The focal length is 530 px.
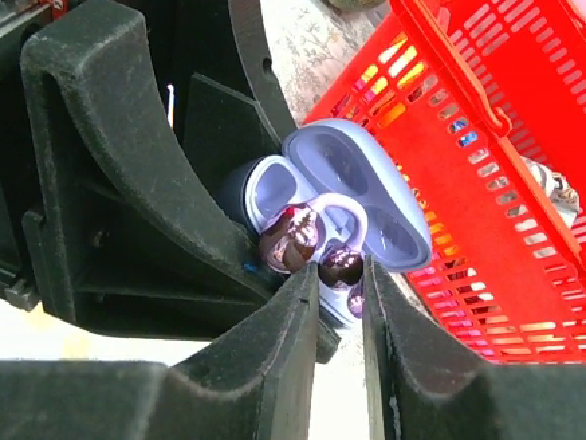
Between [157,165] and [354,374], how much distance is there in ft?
1.585

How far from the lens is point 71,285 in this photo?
143 mm

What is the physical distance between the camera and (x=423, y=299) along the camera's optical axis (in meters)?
0.628

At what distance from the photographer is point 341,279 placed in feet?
0.468

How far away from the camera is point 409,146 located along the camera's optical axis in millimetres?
516

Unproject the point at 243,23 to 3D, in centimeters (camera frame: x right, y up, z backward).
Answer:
(-1.3, 5.3, -14.3)

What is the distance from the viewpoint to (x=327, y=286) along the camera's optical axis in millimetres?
147

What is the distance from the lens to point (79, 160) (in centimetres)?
11.5

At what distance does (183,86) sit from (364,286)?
0.261 feet

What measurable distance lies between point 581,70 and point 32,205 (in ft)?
2.228

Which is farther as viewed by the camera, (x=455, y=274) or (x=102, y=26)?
(x=455, y=274)

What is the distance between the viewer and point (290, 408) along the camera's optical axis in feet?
0.246

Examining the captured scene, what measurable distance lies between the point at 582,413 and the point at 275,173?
125 millimetres

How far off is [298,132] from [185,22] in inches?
1.65

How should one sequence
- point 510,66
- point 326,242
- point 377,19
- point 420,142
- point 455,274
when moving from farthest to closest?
point 377,19, point 510,66, point 455,274, point 420,142, point 326,242

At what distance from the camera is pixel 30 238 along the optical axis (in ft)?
0.431

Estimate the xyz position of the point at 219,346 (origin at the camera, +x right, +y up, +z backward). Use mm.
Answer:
(-12, -21, -88)

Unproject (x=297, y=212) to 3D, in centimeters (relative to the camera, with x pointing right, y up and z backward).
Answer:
(0.1, 0.2, -13.9)

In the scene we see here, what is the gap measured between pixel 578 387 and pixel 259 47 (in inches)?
5.42

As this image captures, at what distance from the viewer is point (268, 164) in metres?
0.149

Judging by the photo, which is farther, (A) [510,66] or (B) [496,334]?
(A) [510,66]

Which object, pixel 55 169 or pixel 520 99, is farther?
pixel 520 99

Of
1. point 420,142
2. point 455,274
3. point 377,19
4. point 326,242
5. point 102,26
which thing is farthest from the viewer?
point 377,19
